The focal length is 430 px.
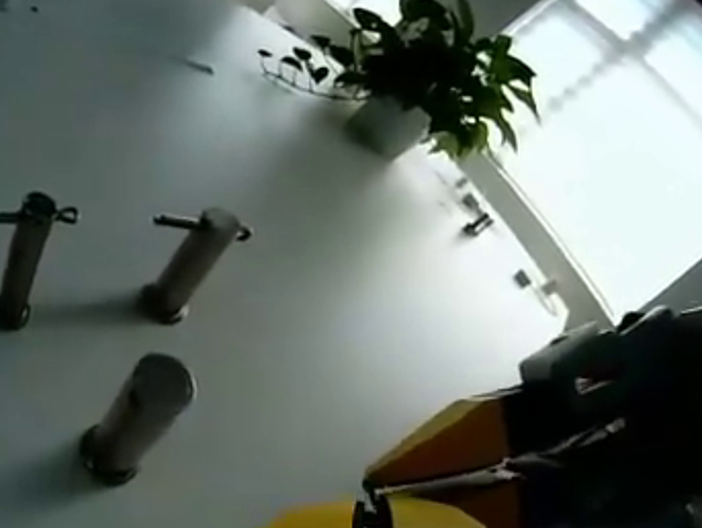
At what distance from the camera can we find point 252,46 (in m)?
0.75

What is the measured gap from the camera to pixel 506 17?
232.1 centimetres

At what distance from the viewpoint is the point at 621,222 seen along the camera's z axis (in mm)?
2070

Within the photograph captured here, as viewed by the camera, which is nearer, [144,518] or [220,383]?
[144,518]

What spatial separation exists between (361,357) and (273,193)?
0.18 metres

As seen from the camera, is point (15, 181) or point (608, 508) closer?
point (608, 508)

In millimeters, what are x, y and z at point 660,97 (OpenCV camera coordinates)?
(1769, -1031, 1920)

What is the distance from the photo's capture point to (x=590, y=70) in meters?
2.13

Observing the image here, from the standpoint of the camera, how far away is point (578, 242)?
2202 mm

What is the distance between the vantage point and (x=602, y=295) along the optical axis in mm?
2113

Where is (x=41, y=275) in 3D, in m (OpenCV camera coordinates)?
(-0.146, 0.001, 0.167)

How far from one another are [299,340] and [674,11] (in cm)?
305.4

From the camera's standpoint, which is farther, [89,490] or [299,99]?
[299,99]

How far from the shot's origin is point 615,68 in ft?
6.73

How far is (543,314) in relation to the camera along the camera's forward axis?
112.0 centimetres

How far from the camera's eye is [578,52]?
85.19 inches

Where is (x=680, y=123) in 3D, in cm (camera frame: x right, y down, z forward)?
(185.9, -86.7, 186.3)

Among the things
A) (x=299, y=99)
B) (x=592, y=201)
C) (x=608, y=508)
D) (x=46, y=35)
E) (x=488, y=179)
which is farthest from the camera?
(x=488, y=179)

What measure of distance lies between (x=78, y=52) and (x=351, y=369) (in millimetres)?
372

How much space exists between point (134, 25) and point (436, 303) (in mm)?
518

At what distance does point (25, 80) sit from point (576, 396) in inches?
15.02

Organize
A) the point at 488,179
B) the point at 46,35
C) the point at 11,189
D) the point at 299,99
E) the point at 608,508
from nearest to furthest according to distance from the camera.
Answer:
the point at 608,508 → the point at 11,189 → the point at 46,35 → the point at 299,99 → the point at 488,179

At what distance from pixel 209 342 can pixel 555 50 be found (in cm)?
277.7
